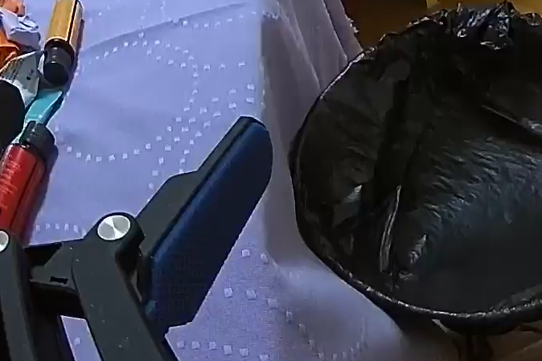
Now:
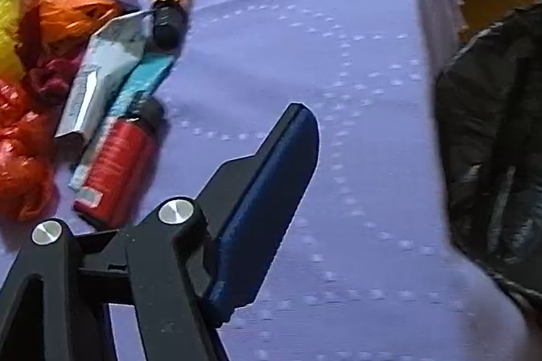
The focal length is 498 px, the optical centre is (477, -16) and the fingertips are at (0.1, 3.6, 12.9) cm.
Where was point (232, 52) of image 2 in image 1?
[109, 86]
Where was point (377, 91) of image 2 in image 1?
[216, 114]
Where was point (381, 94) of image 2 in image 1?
[219, 117]
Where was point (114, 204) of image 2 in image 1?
[11, 220]
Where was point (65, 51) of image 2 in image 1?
out of view
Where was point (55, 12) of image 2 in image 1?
out of view
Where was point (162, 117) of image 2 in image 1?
[52, 145]
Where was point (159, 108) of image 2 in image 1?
[50, 137]
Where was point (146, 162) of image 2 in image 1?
[37, 184]
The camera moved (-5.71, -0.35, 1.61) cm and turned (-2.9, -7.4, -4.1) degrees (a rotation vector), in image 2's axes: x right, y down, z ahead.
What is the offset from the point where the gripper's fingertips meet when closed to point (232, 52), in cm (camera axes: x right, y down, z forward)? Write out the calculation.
Same point in image 1: (109, 86)
Lens distortion: too large to triangulate
Depth: about 23.6 cm
Right of the camera: about -12.8 cm
Down from the camera: about 3.6 cm
Offset = (right, down, depth) - fingertips = (-12.8, 3.6, 23.6) - (0.1, 3.6, 12.9) = (-12.9, 0.0, 10.7) cm
Between the fingers? no
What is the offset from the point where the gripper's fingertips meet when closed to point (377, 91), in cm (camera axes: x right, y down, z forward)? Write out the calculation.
Same point in image 1: (216, 114)
Lens distortion: too large to triangulate
Depth: about 21.4 cm
Right of the camera = (x - centre x) * depth / focal length = (377 - 477) * 21.4 / 498 = -4.3 cm
Down from the camera = (y - centre y) * depth / focal length = (91 - (-16)) * 21.4 / 498 = 4.6 cm
Offset = (right, down, depth) - fingertips = (-4.3, 4.6, 21.4) - (0.1, 3.6, 12.9) = (-4.4, 1.0, 8.5) cm
Between the fingers? no
